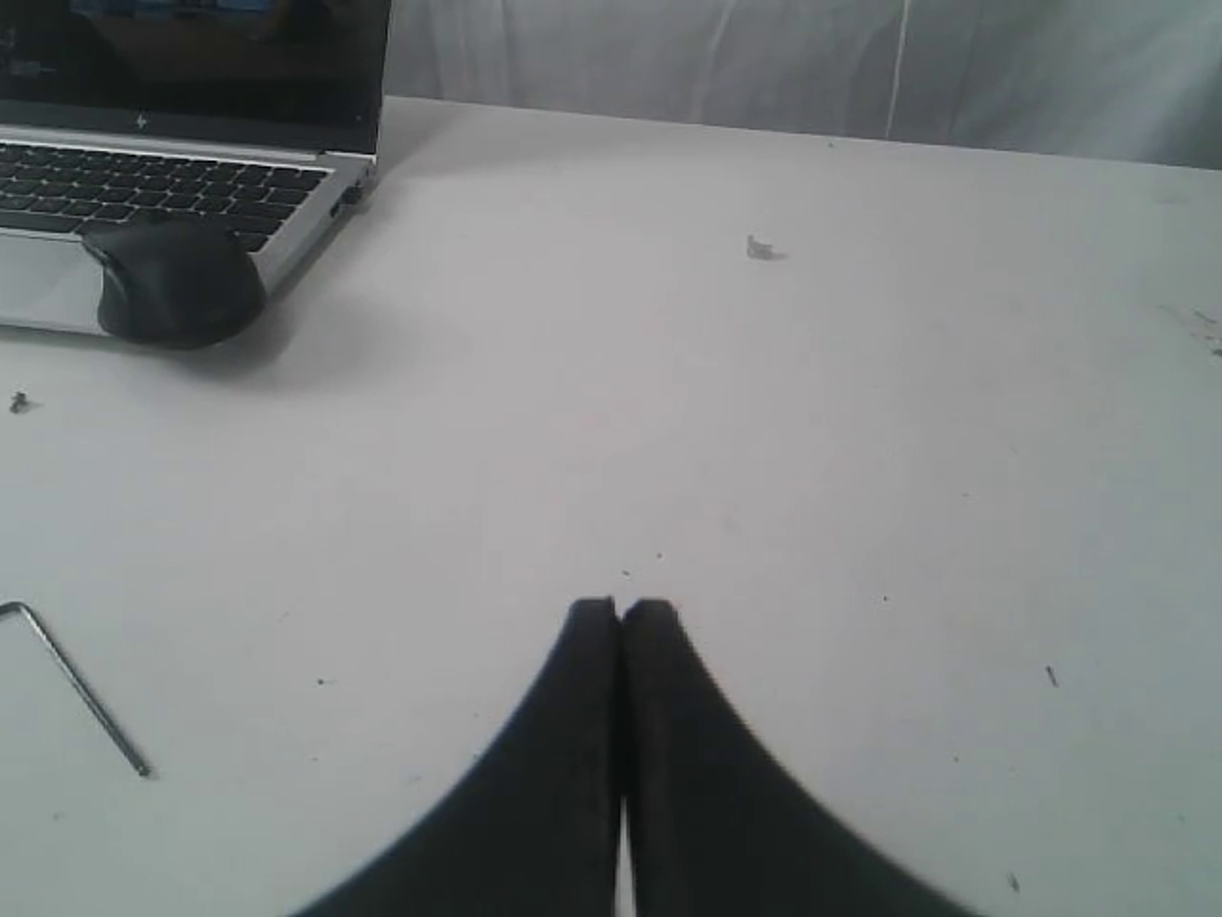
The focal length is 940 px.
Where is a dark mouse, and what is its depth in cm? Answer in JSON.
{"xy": [184, 287], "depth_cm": 38.8}
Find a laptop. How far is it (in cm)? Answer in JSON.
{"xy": [231, 113], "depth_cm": 55.6}
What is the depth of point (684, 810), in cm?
7.2
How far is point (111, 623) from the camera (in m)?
0.295
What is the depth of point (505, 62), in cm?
73.8
